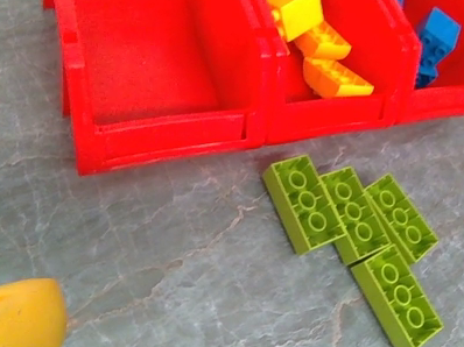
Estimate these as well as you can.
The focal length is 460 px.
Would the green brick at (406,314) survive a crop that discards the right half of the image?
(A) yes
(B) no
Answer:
(B)
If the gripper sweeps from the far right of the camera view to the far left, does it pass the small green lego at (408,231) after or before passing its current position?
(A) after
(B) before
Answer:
(B)
